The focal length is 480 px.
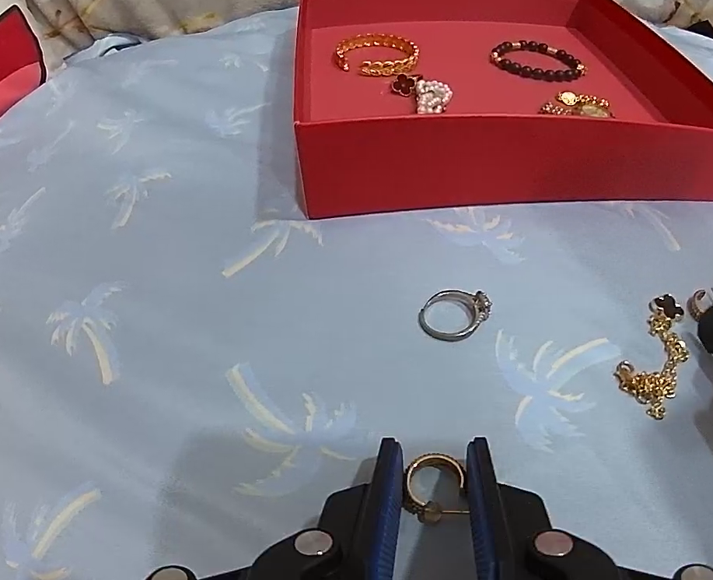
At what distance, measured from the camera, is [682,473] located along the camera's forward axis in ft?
0.373

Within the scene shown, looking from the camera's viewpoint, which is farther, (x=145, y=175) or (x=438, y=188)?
(x=145, y=175)

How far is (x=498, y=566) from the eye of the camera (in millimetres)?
68

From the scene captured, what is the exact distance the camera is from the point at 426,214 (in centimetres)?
20.6

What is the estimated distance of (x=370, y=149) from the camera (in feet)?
0.594

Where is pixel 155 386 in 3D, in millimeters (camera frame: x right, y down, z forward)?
(-69, 31, 150)

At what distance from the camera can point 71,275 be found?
19.4 cm

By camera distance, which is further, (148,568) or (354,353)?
(354,353)

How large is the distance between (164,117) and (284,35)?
0.144 meters

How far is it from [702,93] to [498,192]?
171mm

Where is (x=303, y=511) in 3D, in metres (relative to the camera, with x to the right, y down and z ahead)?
(-0.016, 0.059, 0.118)

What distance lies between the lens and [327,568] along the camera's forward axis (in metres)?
0.069

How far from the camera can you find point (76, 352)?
162 millimetres

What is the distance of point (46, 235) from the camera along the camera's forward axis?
0.718 ft

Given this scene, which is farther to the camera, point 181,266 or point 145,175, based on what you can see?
point 145,175

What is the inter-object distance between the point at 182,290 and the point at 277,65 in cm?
22.2

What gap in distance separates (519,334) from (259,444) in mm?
93
